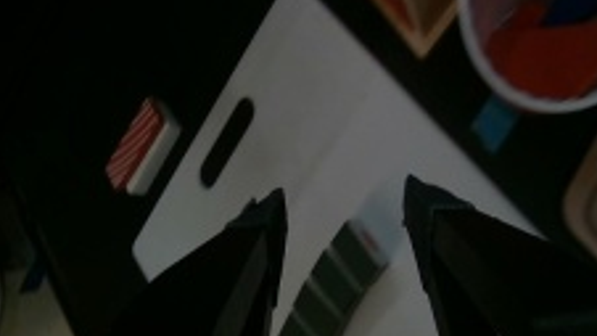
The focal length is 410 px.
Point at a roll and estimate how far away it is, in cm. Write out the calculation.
Position in the image: (336, 300)
Edges: (305, 280), (355, 310)
Span in pixels = sqrt((355 - 305)^2 + (310 - 280)^2) = 58 px
Physical span ≈ 4.1 cm
Distance from the camera = focal length * physical span / span in pixels = 410 * 4.1 / 58 = 29.0 cm
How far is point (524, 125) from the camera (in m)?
0.311
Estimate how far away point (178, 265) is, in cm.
9.4
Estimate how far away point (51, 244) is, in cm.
45.6
